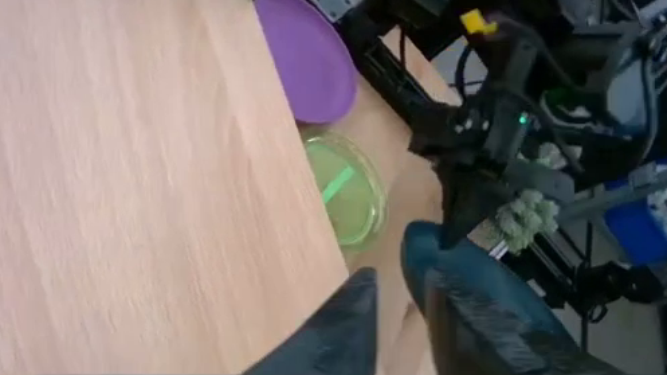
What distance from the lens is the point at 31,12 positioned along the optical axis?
0.250m

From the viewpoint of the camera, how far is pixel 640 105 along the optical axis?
35.2cm

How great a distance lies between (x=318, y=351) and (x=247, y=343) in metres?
0.201

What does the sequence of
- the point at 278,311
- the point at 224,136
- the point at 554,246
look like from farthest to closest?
the point at 554,246, the point at 224,136, the point at 278,311

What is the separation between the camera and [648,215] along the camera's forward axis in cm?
225.6

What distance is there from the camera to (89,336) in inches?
7.99

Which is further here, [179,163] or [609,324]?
[609,324]

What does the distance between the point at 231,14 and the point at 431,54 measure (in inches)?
21.88

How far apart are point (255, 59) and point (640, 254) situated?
9.033 ft

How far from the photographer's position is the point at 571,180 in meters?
0.356

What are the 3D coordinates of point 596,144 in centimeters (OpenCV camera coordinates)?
(37.9, -6.2, 60.2)

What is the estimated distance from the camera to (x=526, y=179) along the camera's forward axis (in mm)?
344

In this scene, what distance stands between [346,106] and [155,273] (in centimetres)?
40.9

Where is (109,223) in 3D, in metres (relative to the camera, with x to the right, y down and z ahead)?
(-0.114, 0.019, 0.229)

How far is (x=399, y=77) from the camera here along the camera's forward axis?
68.6 centimetres

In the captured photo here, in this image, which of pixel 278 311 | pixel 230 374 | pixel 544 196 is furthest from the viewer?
pixel 544 196

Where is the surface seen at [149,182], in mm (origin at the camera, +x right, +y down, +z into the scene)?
(-103, -3, 252)

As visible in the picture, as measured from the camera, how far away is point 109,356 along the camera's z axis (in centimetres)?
20.4

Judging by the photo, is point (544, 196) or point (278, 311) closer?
point (278, 311)

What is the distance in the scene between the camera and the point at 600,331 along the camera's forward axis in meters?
2.460

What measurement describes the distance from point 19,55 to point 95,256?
11.2 cm

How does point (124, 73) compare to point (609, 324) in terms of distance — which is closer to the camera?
point (124, 73)

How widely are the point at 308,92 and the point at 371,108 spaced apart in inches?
4.54
